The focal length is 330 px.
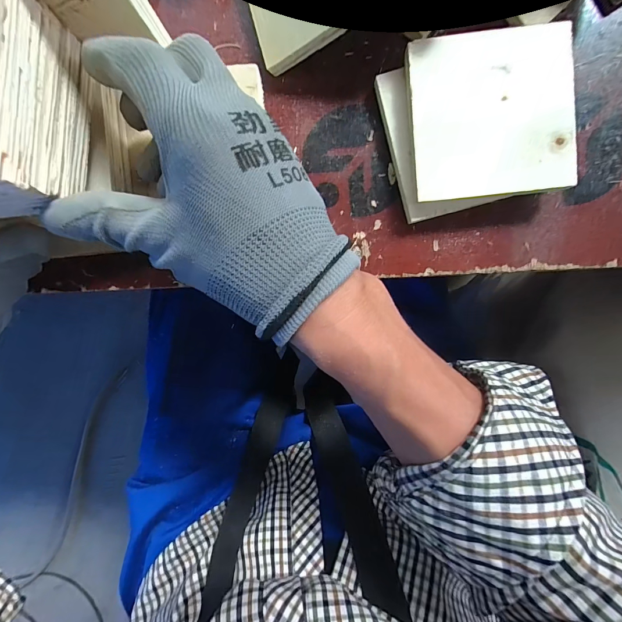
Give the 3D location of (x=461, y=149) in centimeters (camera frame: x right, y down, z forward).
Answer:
(8.8, -9.4, 19.3)

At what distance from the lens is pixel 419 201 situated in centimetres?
19.8

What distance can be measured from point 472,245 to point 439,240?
2.1cm

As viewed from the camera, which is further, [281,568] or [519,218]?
[281,568]

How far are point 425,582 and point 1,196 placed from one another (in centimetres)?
35.3

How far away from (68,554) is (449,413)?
1.250m

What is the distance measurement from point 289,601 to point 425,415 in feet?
0.495

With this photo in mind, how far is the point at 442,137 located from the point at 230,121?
125 mm

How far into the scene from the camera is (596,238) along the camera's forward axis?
0.211 meters

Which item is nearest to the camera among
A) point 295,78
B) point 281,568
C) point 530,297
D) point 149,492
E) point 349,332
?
point 349,332

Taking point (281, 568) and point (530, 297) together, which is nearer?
point (281, 568)

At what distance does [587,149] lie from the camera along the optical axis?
0.208 metres

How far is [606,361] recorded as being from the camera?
37.6 centimetres

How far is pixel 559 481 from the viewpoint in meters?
0.153

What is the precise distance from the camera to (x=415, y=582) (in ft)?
0.826

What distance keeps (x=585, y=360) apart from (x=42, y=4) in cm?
55.0

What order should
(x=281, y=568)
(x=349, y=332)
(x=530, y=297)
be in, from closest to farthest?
(x=349, y=332)
(x=281, y=568)
(x=530, y=297)

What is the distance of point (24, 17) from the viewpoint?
0.462ft

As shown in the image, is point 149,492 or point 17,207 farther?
point 149,492

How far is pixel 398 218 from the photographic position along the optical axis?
0.217 meters

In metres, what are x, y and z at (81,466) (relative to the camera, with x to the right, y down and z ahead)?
(-0.632, 0.427, 0.914)

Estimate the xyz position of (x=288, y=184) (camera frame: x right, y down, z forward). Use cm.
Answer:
(-1.0, -5.5, 14.6)

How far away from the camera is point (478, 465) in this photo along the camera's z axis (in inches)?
5.97
